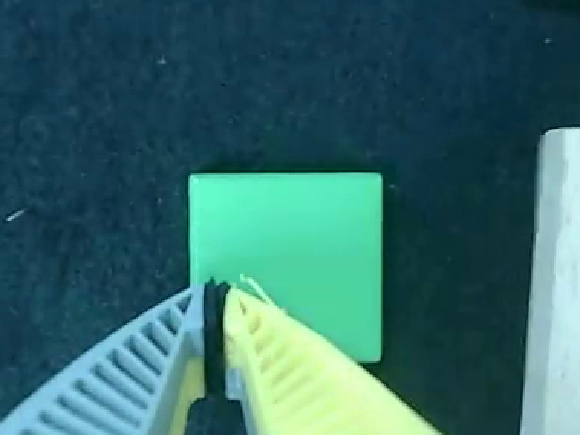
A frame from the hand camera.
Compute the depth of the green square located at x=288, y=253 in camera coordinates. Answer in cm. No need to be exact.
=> 13 cm.
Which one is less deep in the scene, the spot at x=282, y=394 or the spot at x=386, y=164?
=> The spot at x=282, y=394.
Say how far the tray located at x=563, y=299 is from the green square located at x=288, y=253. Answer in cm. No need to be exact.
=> 5 cm.
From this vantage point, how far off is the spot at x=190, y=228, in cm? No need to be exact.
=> 13 cm.
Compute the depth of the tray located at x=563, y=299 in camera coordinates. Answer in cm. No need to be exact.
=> 13 cm.
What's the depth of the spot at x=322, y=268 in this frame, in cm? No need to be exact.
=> 13 cm.
